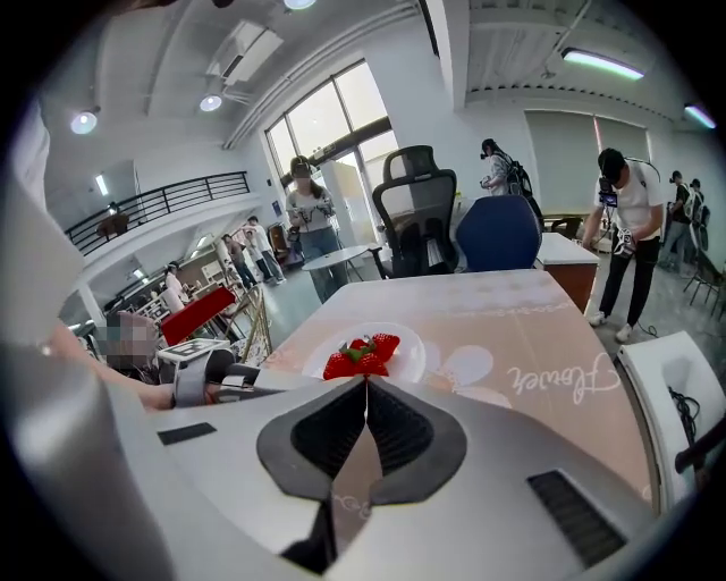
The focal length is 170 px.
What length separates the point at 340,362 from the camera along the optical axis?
0.161m

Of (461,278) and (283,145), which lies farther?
(283,145)

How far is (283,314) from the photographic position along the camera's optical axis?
7.985 feet

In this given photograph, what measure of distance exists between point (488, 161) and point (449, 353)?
258.9cm

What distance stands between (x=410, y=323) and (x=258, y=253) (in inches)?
185.40

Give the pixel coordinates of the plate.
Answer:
(416,353)

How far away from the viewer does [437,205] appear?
898mm

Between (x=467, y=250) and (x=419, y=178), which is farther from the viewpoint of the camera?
(x=467, y=250)

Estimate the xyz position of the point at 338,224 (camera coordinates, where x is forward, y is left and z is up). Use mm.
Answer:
(2893, 492, 1182)

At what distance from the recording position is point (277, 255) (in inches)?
177.23

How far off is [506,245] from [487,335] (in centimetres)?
72.1

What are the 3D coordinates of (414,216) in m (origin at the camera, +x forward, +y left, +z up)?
(0.910, -0.275, 0.425)

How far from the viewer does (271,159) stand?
12.476ft

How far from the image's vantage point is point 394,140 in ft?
9.567

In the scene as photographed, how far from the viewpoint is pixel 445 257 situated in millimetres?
994

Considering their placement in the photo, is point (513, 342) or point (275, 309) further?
point (275, 309)

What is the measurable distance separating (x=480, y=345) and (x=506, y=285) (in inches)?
7.88

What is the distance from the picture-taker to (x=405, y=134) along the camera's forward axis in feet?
8.155
